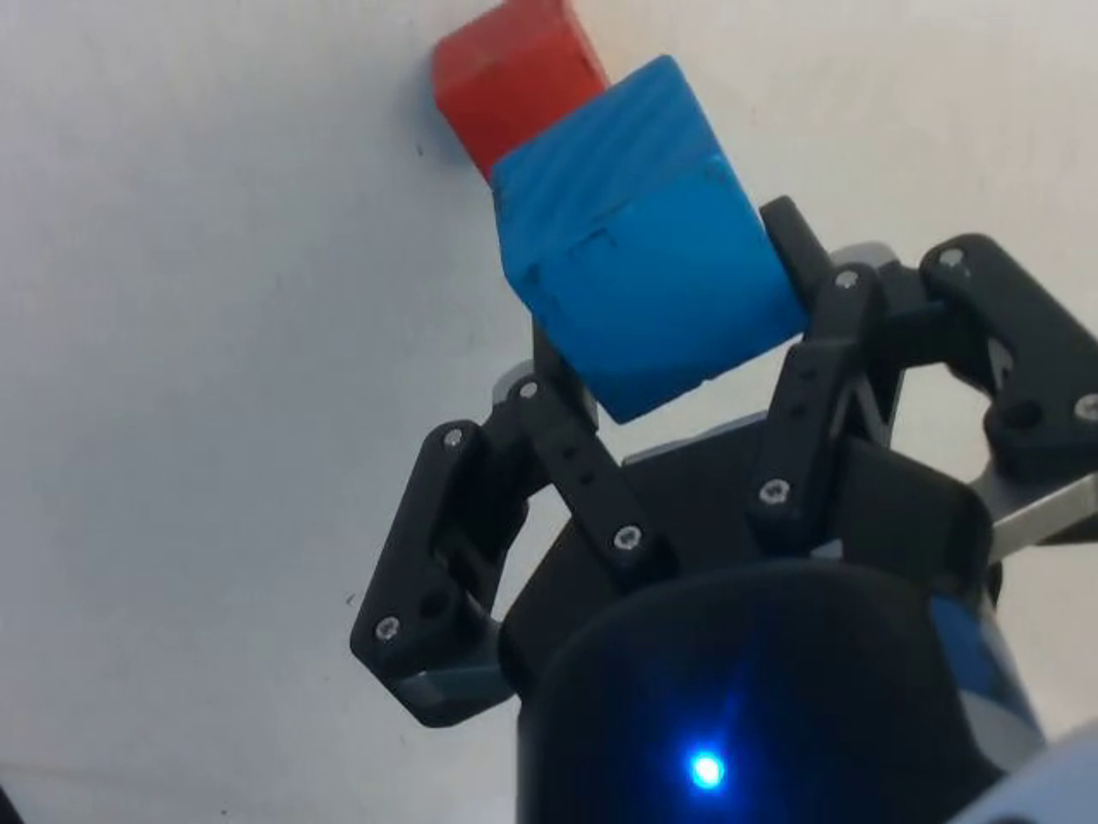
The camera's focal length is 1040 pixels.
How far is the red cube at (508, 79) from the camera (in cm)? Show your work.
Real size ~ 5.1 cm
Endpoints: (448, 119), (583, 31)
Apparent size = sqrt((583 - 448)**2 + (119 - 31)**2) = 161 px
Distance from the camera = focal length * real size / apparent size = 1040 * 5.1 / 161 = 32.9 cm
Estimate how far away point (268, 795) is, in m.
0.644
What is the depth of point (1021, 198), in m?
0.427
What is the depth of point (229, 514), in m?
0.500
